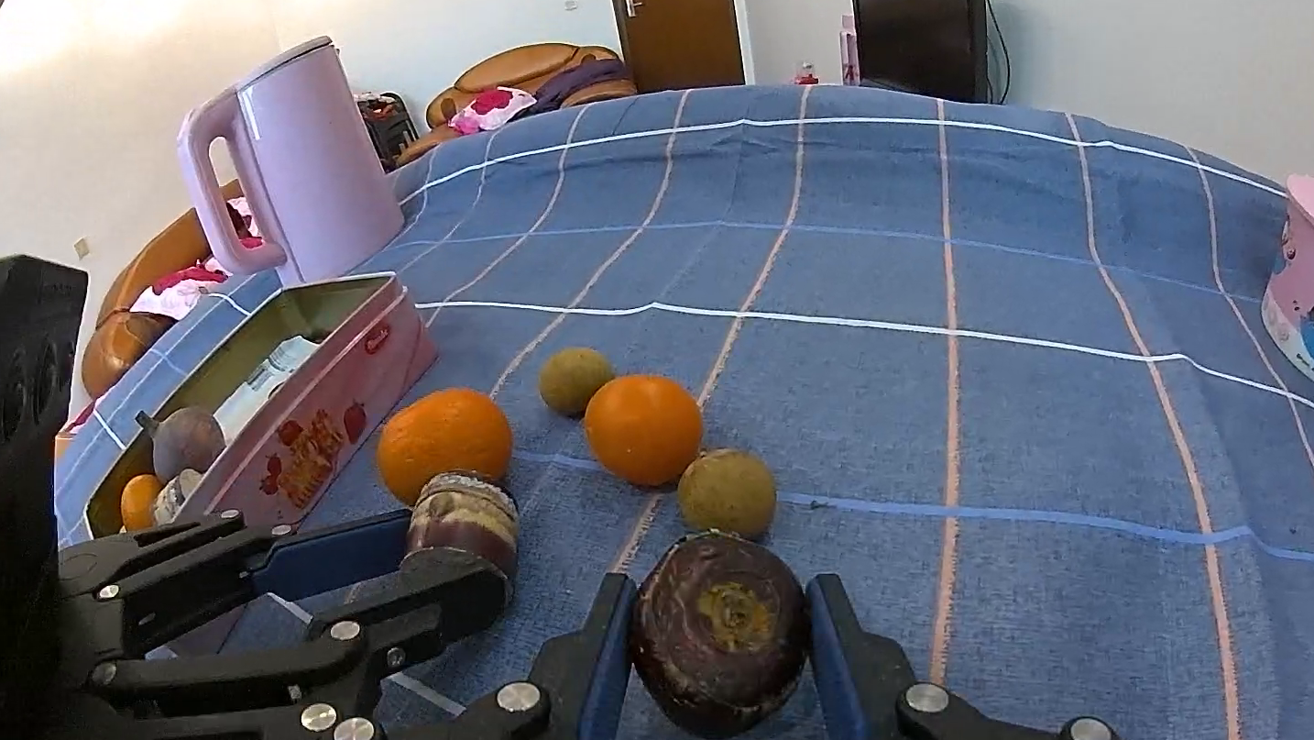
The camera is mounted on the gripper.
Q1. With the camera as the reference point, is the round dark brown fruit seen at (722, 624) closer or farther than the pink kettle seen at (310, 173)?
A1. closer

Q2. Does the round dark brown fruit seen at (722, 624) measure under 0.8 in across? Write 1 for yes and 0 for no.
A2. 0

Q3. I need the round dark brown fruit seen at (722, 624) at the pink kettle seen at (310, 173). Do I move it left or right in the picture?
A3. left

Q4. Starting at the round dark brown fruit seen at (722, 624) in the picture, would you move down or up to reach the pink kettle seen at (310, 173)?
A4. up

